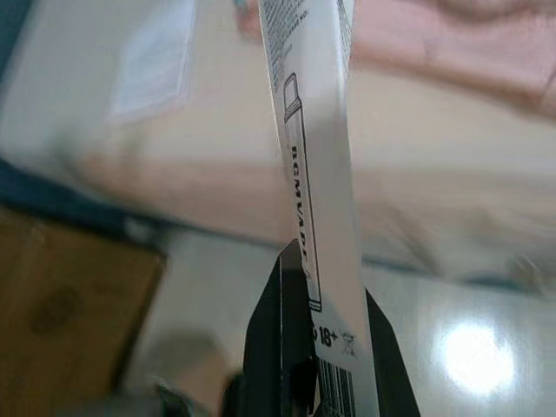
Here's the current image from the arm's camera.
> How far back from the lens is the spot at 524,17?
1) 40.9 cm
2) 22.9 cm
2
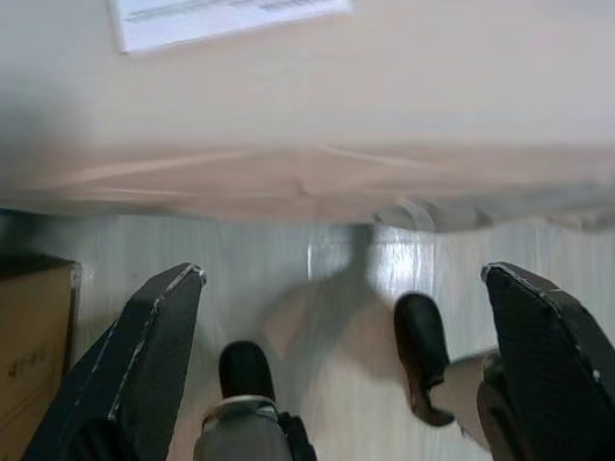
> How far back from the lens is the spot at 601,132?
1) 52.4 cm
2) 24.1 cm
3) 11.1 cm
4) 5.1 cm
2
